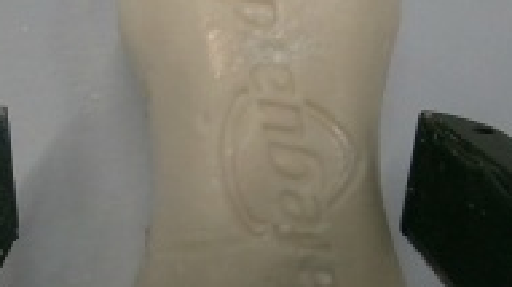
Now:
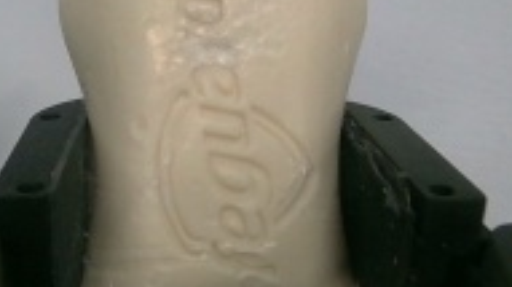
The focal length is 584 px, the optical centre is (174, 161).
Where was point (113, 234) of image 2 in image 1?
moved
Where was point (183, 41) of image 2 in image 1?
moved
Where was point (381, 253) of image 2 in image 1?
on the gripper
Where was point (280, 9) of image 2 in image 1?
moved
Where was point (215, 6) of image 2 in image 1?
moved
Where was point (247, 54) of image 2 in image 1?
moved
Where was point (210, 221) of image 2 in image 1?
moved
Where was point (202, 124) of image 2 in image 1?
moved
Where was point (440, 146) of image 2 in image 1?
out of view
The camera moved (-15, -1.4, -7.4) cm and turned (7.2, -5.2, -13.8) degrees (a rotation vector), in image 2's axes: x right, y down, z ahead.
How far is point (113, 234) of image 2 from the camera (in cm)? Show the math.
Same point in image 1: it moved, so can't triangulate
Depth ≈ 8.2 cm
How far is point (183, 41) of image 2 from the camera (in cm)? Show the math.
Same point in image 1: it moved, so can't triangulate
Depth ≈ 7.8 cm
